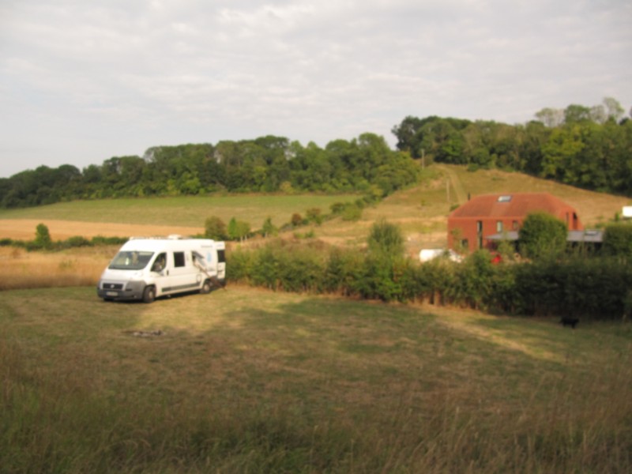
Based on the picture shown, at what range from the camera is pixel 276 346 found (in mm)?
12438

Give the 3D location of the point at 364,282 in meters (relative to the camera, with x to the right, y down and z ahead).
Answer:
(1.84, 1.72, 22.27)

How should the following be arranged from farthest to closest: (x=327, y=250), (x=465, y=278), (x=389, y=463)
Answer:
(x=327, y=250)
(x=465, y=278)
(x=389, y=463)

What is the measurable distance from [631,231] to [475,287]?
2063 cm

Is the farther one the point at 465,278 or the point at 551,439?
the point at 465,278

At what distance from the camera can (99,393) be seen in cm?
591

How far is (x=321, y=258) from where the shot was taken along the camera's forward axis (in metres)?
24.1

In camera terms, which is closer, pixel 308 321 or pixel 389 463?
pixel 389 463

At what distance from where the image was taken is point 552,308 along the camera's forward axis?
62.6 ft

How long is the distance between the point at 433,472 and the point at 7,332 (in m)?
9.92

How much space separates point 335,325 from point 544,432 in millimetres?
11583

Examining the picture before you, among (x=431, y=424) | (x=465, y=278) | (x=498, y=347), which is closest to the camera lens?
(x=431, y=424)

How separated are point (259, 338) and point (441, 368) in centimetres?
461

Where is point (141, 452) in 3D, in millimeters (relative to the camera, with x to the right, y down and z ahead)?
(-1238, 1530, 4168)

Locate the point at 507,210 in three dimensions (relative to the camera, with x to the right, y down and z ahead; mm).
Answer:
(15743, -2175, 48188)

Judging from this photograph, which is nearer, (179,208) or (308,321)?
(308,321)

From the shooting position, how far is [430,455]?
4047 mm

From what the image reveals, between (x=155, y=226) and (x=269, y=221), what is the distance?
15.1m

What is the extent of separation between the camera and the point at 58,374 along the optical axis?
19.7 feet

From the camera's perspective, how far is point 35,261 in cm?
2847

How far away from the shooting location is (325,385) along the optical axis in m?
8.70

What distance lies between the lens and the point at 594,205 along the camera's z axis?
3051 inches

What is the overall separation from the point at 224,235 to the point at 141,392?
47775 mm
